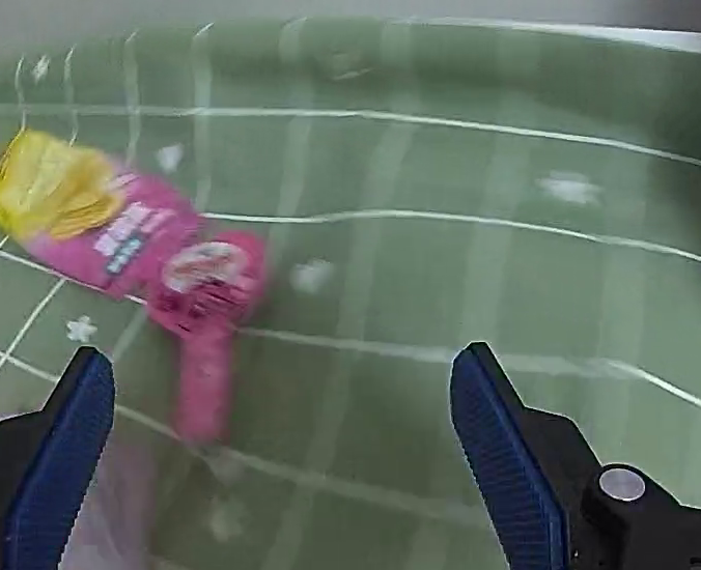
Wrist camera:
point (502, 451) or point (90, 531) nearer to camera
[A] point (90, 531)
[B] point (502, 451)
[B]

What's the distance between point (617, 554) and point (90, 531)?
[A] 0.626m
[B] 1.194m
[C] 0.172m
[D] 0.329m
[C]

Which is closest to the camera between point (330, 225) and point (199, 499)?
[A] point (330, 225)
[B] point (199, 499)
[B]

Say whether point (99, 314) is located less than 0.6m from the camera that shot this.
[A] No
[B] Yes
[B]

